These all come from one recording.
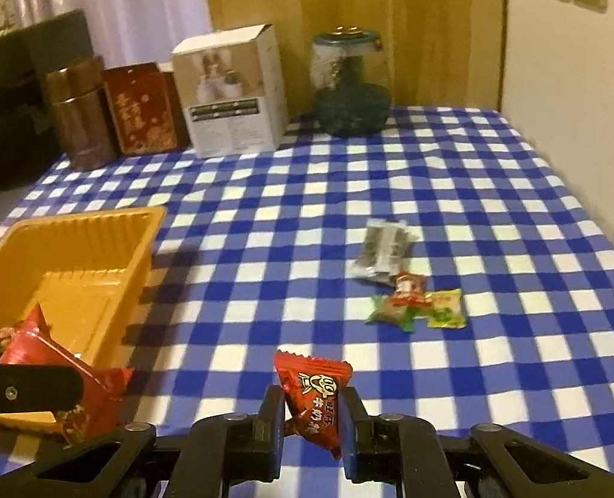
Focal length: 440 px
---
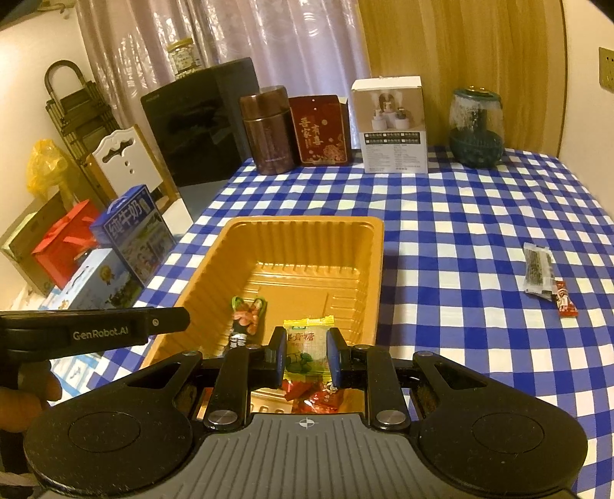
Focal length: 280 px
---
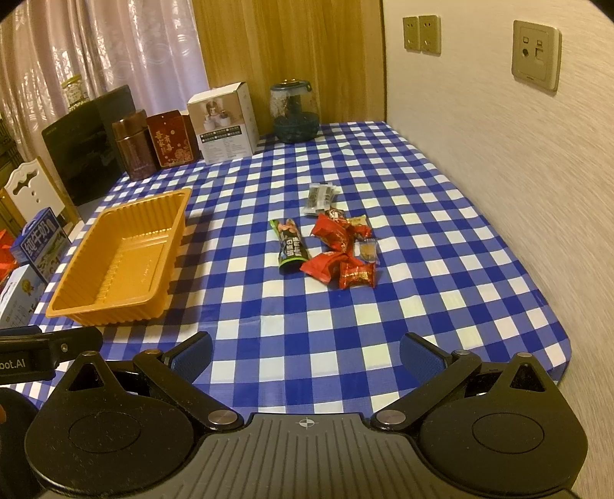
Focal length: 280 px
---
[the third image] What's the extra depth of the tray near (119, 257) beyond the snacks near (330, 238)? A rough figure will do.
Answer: approx. 7 centimeters
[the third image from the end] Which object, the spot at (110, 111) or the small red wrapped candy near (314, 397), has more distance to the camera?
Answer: the spot at (110, 111)
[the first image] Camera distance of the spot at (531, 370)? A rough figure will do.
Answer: approx. 31 centimeters
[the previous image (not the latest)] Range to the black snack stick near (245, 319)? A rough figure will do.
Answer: approx. 31 centimeters
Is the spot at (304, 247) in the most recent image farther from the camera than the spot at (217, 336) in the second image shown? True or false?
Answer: true
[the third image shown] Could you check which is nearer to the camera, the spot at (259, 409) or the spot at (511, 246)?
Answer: the spot at (259, 409)
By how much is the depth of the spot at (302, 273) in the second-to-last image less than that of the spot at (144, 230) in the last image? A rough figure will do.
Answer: 11 centimeters
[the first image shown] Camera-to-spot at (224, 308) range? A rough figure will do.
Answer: approx. 41 centimeters
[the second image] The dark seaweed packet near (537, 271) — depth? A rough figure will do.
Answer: approx. 28 centimeters
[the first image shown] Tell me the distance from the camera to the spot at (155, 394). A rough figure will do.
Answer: approx. 34 centimeters
